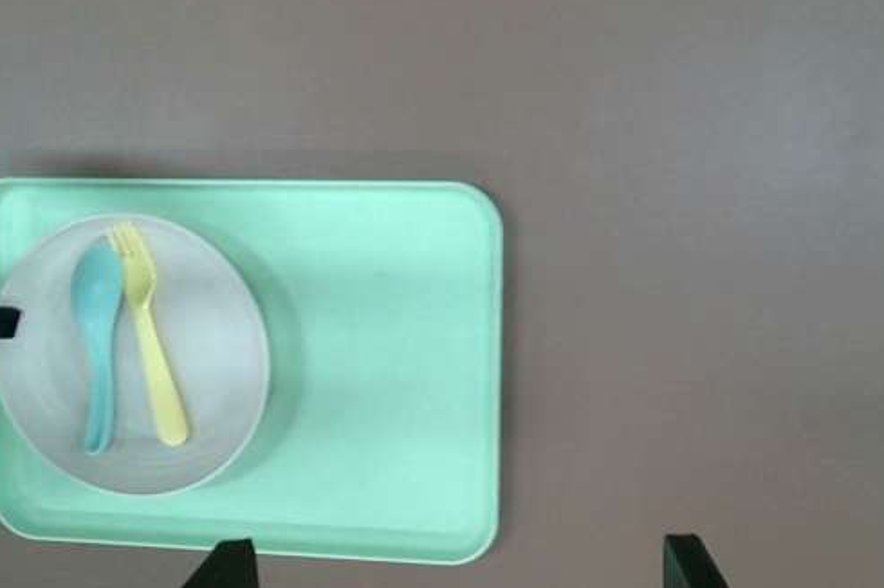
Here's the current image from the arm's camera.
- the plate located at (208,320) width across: 195 mm.
